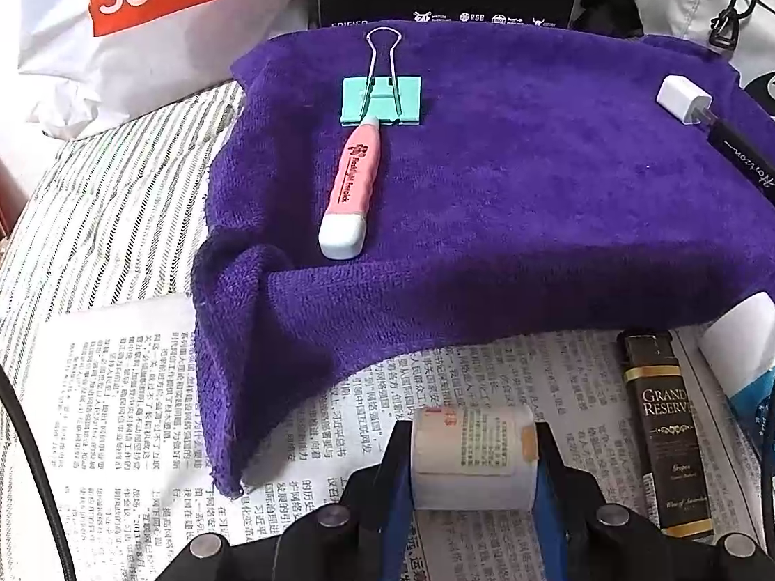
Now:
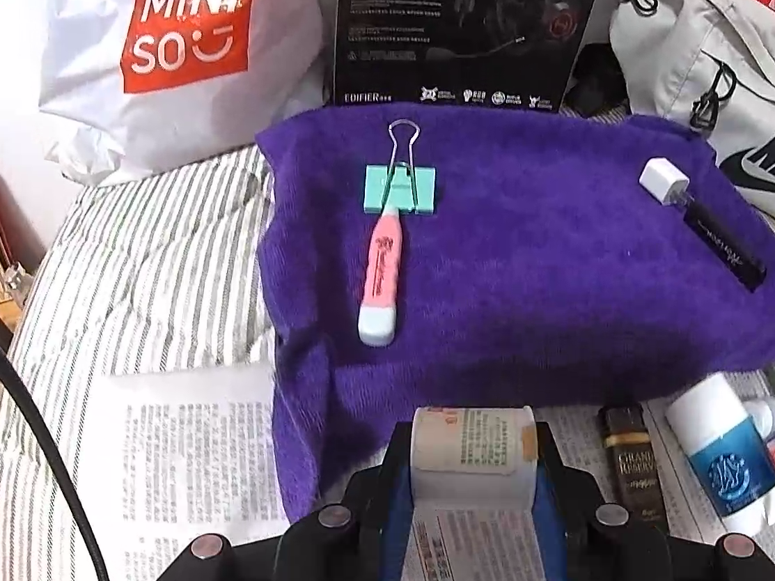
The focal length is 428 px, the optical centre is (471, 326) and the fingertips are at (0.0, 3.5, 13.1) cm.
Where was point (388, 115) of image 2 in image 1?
[370, 27]
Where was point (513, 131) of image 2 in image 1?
[514, 46]
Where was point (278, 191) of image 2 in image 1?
[245, 108]
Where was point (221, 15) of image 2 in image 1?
out of view
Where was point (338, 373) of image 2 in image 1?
[276, 277]
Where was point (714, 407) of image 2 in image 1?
[760, 336]
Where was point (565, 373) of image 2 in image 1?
[573, 299]
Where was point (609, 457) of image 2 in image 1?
[631, 394]
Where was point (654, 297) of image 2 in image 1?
[678, 213]
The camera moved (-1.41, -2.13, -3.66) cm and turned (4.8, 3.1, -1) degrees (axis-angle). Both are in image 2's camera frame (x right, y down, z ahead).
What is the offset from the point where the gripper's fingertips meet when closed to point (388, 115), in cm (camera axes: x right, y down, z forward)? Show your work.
Match in image 1: (370, 27)
Lens distortion: too large to triangulate
Depth ≈ 26.1 cm
Right of the camera ≈ -5.6 cm
Down from the camera ≈ -14.3 cm
Offset = (right, down, depth) - fingertips = (-5.6, -14.3, 26.1) - (0.0, 3.5, 13.1) = (-5.6, -17.8, 13.0) cm
Would closing now pinch that exact spot? no
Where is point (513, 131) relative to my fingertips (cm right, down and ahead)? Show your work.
Match in image 1: (514, 46)
Lens distortion: too large to triangulate
Depth ≈ 29.0 cm
Right of the camera ≈ 3.1 cm
Down from the camera ≈ -14.3 cm
Offset = (right, down, depth) - fingertips = (3.1, -14.3, 29.0) - (0.0, 3.5, 13.1) = (3.1, -17.8, 15.9) cm
Would closing now pinch that exact spot? no
